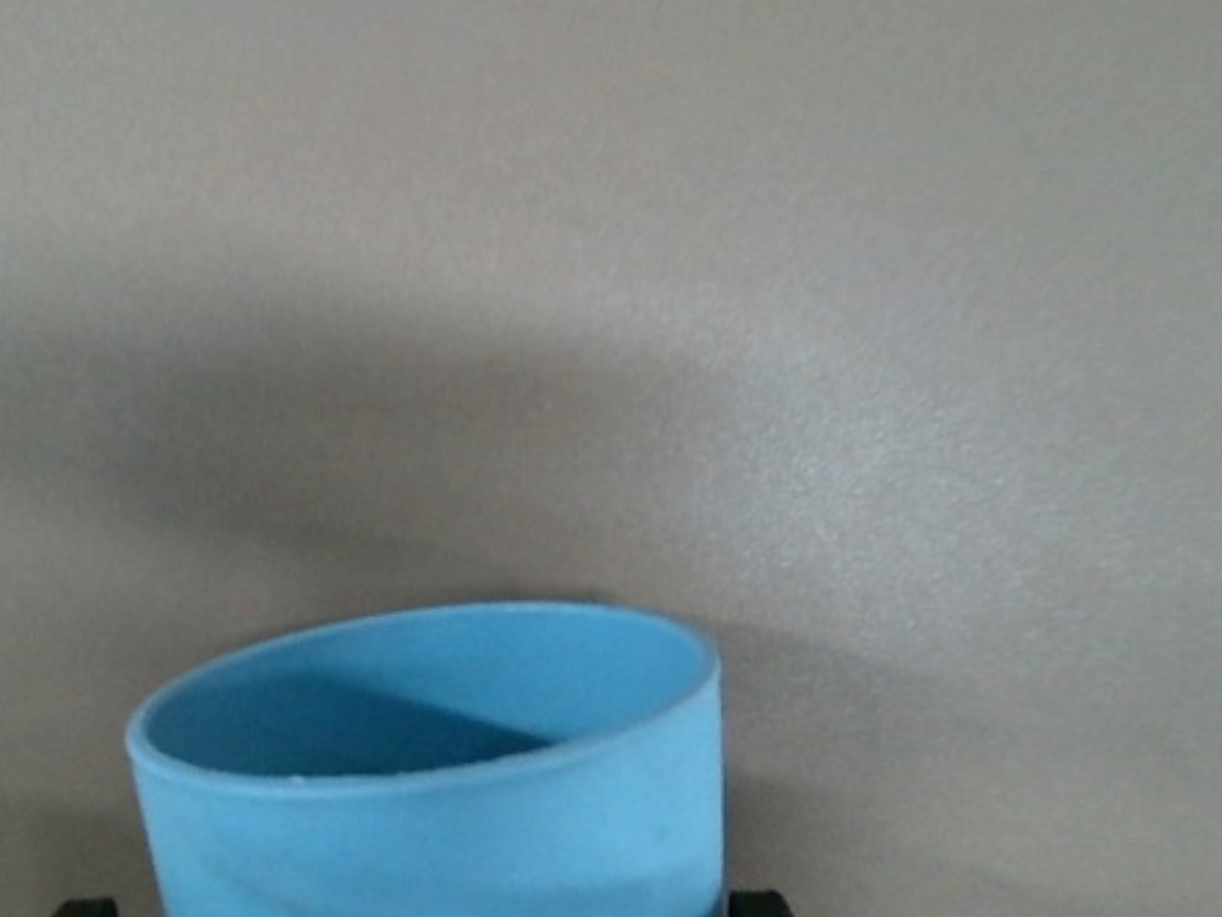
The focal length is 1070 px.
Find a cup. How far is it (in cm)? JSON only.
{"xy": [438, 824], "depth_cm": 11.0}
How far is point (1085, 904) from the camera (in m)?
0.178
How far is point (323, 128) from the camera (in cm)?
17.7
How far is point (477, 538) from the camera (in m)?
0.180
